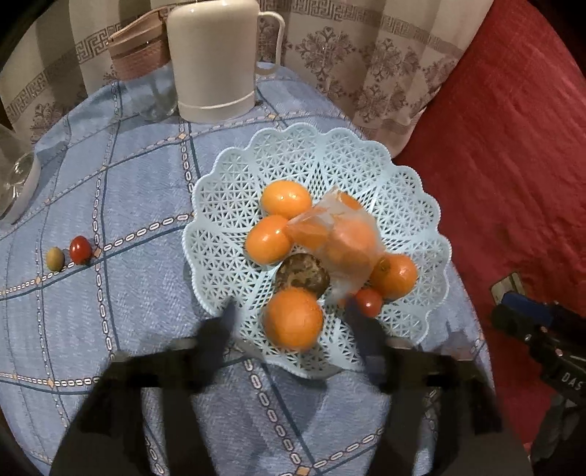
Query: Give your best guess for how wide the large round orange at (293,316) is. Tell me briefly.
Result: Close to 3.7 centimeters.
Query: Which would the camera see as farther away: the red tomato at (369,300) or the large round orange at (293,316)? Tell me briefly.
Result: The red tomato is more distant.
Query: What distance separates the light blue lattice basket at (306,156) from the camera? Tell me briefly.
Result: Somewhere near 22.0 centimeters.
